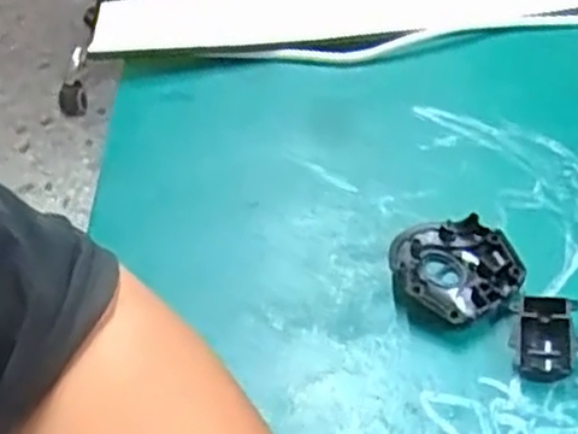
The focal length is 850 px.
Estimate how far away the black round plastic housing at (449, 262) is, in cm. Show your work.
Edge pixels: (390, 269), (526, 269)
Actual size ≈ 6.2 cm
Apparent size = 526 − 390 = 136 px
Distance from the camera = focal length × actual size ÷ apparent size = 850 × 6.2 ÷ 136 = 38.8 cm
